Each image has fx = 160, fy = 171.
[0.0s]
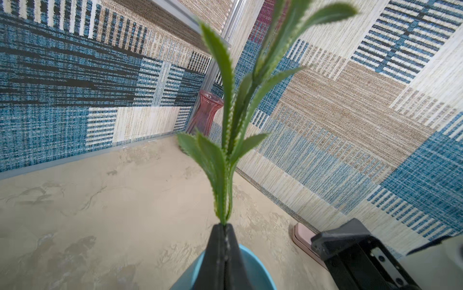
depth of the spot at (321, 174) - 58.3 cm
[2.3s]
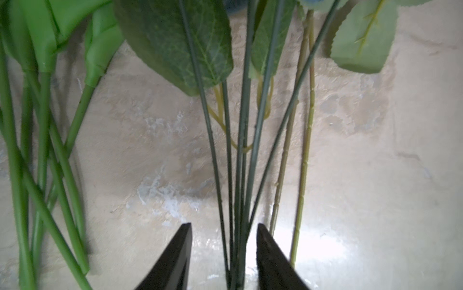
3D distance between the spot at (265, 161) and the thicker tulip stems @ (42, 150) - 16.5 cm
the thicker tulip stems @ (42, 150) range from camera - 11.9 cm
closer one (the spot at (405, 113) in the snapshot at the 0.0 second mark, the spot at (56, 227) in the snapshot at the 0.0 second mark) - The spot at (56, 227) in the snapshot at the 0.0 second mark
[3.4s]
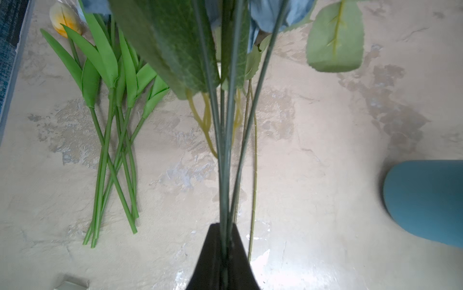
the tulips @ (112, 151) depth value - 23.2 cm
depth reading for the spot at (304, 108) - 26.2 cm
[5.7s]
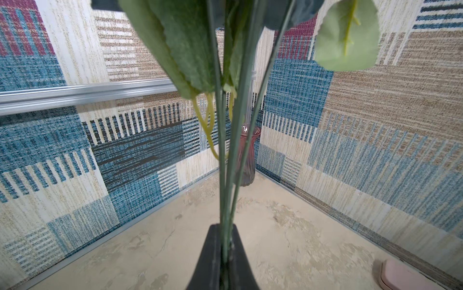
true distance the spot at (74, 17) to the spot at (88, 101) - 14.3 cm
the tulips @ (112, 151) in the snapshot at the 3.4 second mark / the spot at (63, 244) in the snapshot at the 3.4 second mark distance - 12.3 cm
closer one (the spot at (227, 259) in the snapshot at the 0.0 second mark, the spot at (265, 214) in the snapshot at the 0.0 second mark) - The spot at (227, 259) in the snapshot at the 0.0 second mark
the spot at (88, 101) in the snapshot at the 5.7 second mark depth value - 31.7 cm
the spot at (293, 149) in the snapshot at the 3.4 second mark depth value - 24.9 cm
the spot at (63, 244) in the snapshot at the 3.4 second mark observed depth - 20.9 cm
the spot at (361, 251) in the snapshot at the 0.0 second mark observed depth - 19.5 cm
